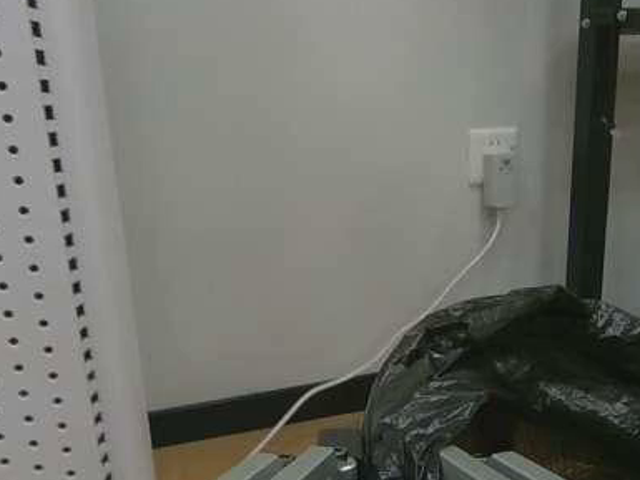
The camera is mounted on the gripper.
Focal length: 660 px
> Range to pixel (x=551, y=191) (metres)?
1.068
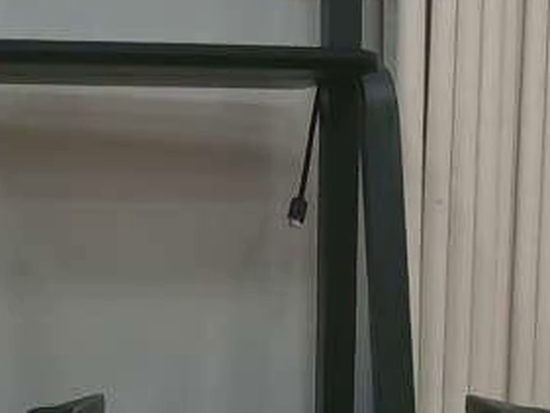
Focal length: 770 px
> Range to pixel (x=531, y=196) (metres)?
1.017
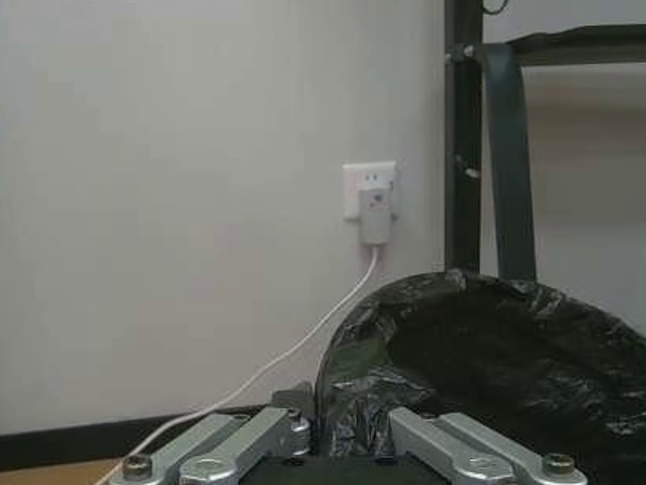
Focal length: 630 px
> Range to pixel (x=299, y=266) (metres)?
0.976
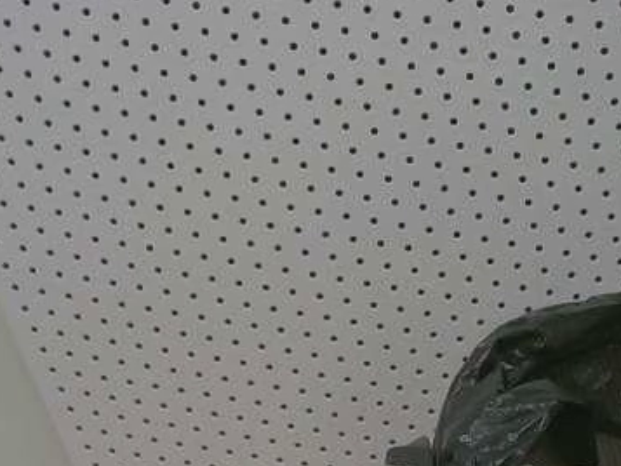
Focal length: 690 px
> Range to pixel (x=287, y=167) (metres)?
0.464
